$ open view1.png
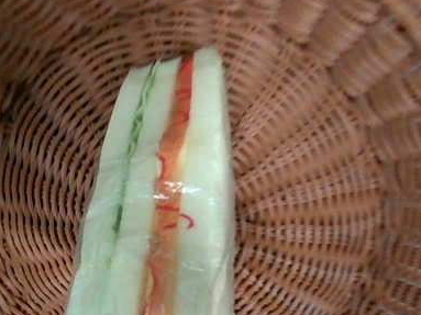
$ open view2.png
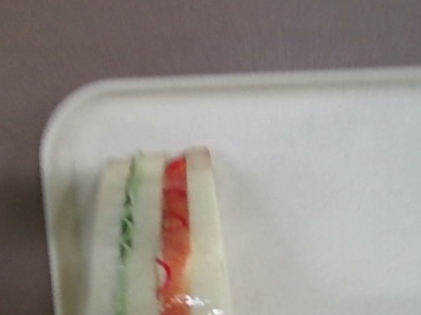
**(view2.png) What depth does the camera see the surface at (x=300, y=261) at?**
I'd say 0.245 m.

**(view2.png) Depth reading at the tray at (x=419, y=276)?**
Maybe 0.247 m.

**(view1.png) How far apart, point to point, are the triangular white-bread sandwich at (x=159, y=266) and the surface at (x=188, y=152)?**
It comes to 0.046 m.

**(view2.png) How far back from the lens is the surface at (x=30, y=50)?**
0.236 m from the camera.

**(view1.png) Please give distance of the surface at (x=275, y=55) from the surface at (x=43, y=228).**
Around 0.158 m.

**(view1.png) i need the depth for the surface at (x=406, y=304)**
0.212 m or so.

